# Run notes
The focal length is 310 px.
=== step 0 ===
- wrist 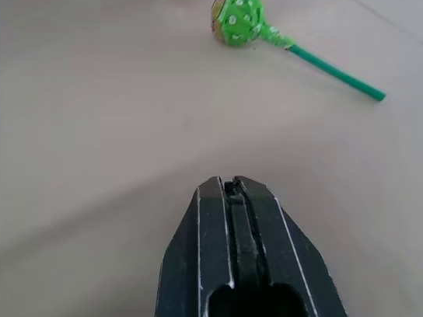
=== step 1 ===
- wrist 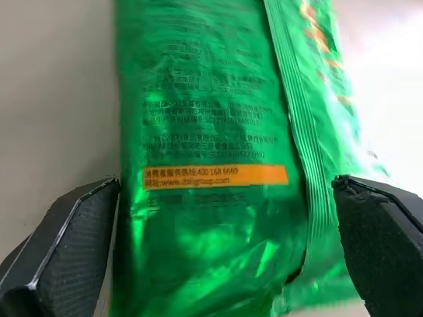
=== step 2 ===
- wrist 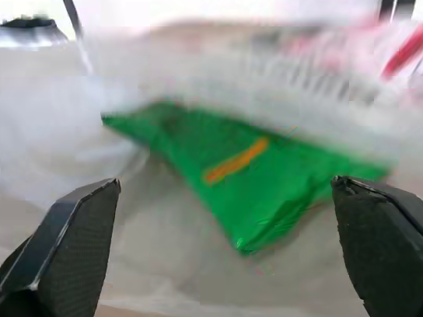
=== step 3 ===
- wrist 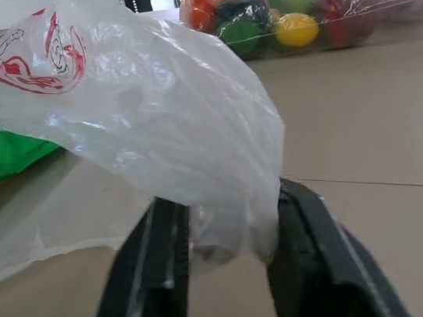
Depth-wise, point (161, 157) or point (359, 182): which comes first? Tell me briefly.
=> The closer one is point (161, 157).
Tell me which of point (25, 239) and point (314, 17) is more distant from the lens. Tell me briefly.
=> That's point (314, 17).
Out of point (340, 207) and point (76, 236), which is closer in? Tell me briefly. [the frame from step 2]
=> Looks like point (76, 236).
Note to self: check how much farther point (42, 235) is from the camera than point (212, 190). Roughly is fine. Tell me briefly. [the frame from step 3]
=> Roughly 9 cm farther from the camera.
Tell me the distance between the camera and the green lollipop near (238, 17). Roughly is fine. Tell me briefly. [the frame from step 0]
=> 14 cm or so.
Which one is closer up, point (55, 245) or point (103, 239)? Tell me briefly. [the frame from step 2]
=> It looks like point (55, 245) is nearer.
